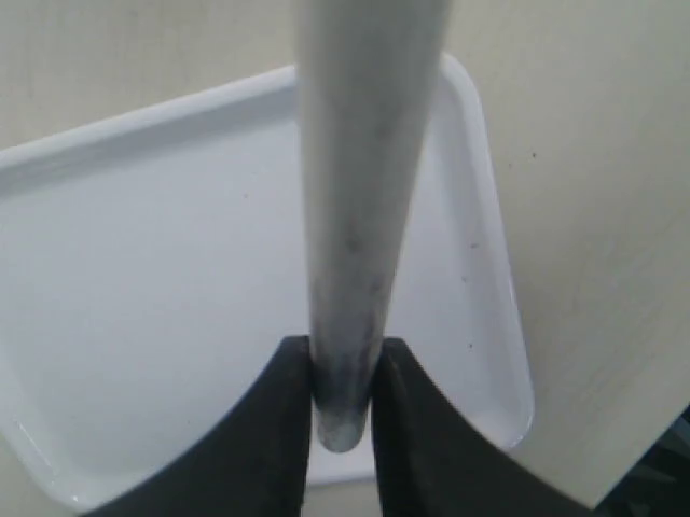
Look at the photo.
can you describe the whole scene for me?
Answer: a shallow white tray with rounded corners sits on a pale beige surface. in front of it, two dark gripper fingers are closed around a long, pale grey-white object that runs up out of the top of the frame. there's a dark patch in the bottom right corner.
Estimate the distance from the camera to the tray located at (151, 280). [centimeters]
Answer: 23.8 centimeters
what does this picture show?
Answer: a dark gripper is holding a long pale object over a white tray on a light surface.
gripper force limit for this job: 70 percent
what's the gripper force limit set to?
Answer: it's set to 70 percent.
